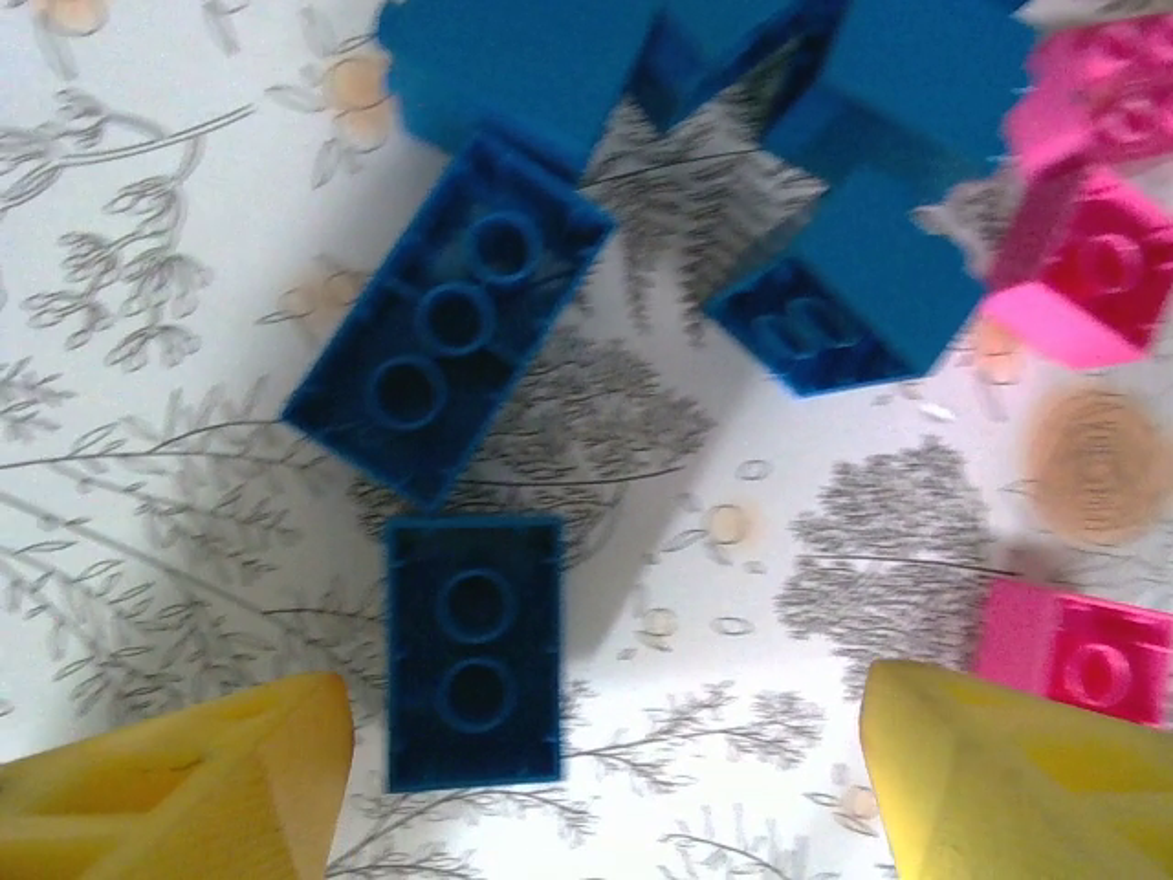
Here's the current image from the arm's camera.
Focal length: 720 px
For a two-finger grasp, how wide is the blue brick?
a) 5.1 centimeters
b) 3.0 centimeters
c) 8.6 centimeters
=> b
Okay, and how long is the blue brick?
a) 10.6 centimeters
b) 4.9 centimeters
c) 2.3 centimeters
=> b
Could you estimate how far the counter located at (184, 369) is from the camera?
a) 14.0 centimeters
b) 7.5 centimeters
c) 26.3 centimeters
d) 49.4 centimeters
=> a
